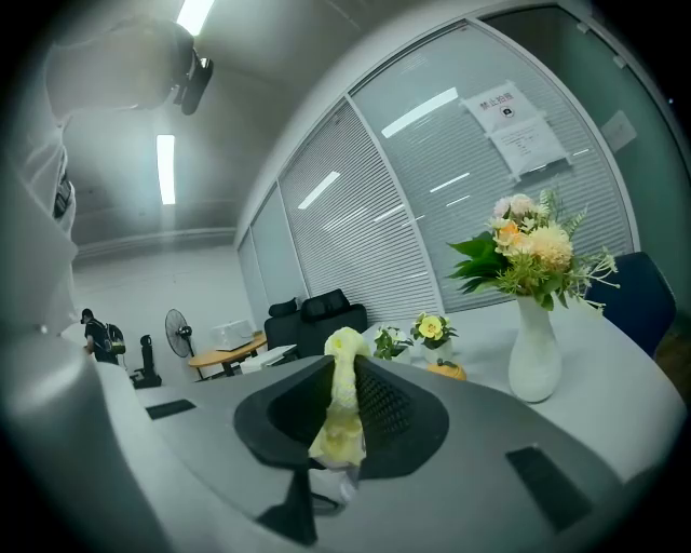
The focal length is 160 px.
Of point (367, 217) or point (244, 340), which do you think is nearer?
point (367, 217)

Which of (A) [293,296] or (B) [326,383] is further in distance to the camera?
(A) [293,296]

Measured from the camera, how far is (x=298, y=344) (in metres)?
1.055

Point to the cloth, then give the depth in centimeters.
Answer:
[343, 406], 9.3 centimeters

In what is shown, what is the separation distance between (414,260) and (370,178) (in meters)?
0.564

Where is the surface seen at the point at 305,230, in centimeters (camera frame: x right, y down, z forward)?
(-35.3, -40.2, 141.5)

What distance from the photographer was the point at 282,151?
147.3 cm

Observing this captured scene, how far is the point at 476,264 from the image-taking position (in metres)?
0.198

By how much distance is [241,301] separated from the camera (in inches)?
115.06

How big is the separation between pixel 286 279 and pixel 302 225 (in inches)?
26.29

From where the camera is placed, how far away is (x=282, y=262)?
178.7 cm

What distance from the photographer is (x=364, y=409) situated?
8.8 centimetres

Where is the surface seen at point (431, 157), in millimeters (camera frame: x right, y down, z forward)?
(440, -598, 661)

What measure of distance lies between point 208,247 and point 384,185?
3518 mm

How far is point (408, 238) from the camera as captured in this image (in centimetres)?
83.4

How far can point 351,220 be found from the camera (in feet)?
3.489

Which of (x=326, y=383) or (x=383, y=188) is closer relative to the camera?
(x=326, y=383)

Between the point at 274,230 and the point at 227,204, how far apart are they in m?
1.580
